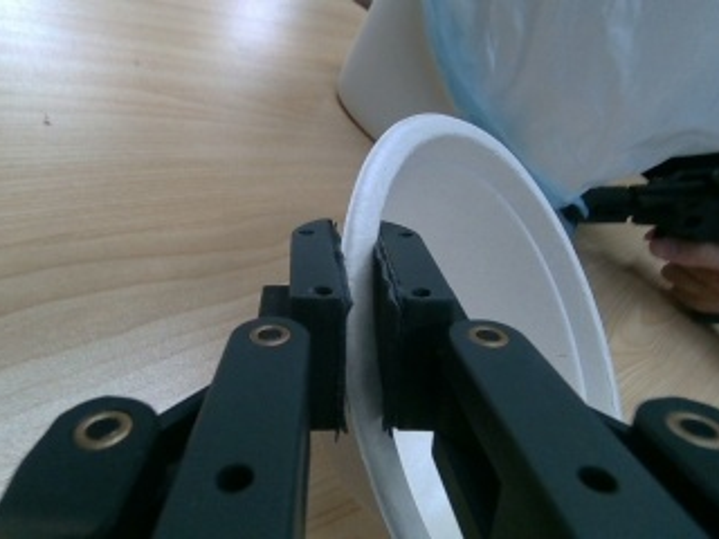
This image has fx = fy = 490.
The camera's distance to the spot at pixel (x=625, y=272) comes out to 40.5 centimetres.
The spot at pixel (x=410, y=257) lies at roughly 10.1 centimetres from the camera.
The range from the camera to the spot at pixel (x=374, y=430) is 9.3 centimetres.
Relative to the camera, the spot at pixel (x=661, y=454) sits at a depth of 5.9 centimetres.
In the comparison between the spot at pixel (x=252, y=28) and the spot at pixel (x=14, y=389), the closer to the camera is the spot at pixel (x=14, y=389).
